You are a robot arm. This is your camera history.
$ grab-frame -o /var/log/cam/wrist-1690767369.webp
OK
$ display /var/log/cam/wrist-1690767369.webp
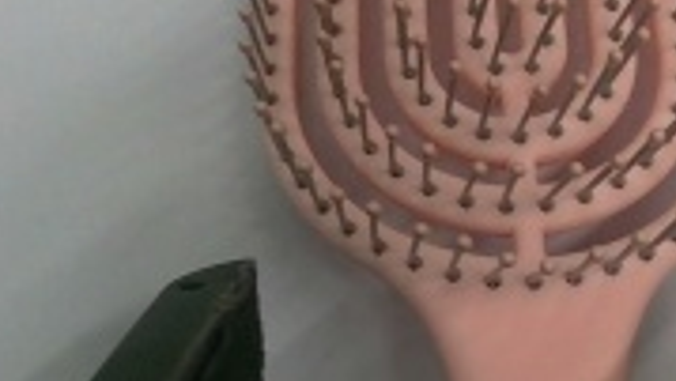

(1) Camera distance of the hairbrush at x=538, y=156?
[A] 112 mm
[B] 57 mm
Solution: [A] 112 mm
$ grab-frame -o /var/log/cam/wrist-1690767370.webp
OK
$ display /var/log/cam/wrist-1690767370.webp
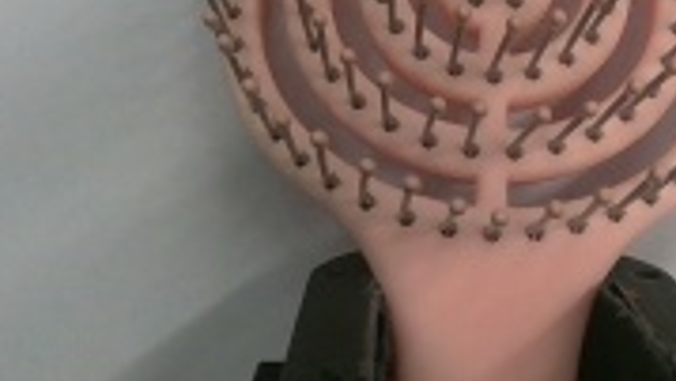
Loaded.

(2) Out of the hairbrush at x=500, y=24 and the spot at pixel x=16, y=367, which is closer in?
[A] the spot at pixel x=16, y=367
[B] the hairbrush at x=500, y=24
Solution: [B] the hairbrush at x=500, y=24
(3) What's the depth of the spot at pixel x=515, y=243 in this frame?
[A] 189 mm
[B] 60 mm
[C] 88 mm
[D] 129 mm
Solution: [C] 88 mm
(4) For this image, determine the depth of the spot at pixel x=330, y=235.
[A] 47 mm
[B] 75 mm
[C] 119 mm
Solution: [C] 119 mm
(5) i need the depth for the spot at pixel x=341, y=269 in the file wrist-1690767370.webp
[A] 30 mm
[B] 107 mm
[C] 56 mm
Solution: [B] 107 mm
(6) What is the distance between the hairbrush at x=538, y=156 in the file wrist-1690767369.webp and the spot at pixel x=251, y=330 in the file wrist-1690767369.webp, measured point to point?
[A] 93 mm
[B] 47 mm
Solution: [B] 47 mm
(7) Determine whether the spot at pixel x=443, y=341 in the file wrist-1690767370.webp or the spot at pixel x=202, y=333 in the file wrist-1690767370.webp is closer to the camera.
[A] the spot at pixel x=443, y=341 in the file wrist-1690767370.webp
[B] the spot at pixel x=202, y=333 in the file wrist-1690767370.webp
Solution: [A] the spot at pixel x=443, y=341 in the file wrist-1690767370.webp
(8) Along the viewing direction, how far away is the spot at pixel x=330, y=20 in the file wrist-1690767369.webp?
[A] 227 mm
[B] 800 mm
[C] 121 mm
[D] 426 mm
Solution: [C] 121 mm
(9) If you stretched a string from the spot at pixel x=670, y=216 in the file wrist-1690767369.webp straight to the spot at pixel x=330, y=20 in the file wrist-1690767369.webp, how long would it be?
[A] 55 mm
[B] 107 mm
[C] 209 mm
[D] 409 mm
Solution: [A] 55 mm
